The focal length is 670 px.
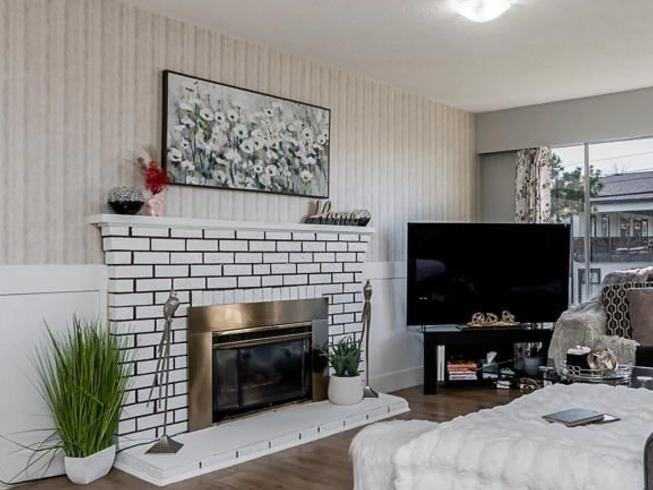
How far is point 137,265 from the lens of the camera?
3.81 m

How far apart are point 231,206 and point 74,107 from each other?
1.06 m

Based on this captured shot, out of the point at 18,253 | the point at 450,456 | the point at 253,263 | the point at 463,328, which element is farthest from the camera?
the point at 463,328

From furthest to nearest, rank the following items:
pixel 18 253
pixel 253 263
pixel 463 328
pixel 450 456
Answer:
pixel 463 328 > pixel 253 263 > pixel 18 253 > pixel 450 456

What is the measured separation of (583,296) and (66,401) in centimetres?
429

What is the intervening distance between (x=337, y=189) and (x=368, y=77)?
928 millimetres

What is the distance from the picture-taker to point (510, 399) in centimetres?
463

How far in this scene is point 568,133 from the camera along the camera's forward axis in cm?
568

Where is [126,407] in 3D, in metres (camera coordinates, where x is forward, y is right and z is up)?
(3.75, -1.01, -0.86)

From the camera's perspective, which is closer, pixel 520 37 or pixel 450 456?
pixel 450 456

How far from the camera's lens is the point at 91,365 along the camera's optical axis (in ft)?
11.3

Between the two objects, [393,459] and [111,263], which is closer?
[393,459]

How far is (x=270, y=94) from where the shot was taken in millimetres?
4579

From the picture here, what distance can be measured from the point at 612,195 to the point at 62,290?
170 inches

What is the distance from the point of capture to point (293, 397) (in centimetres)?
459

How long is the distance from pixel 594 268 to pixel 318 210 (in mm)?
2628

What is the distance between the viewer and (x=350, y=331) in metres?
4.95

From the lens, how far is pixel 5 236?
3.48 metres

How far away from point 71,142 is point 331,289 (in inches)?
76.0

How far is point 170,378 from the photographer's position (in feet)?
12.9

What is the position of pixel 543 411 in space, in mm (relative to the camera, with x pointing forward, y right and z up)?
(2320, 791, -605)

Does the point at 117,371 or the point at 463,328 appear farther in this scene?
the point at 463,328

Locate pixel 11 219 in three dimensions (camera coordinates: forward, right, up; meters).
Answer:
(3.50, -1.45, 0.12)
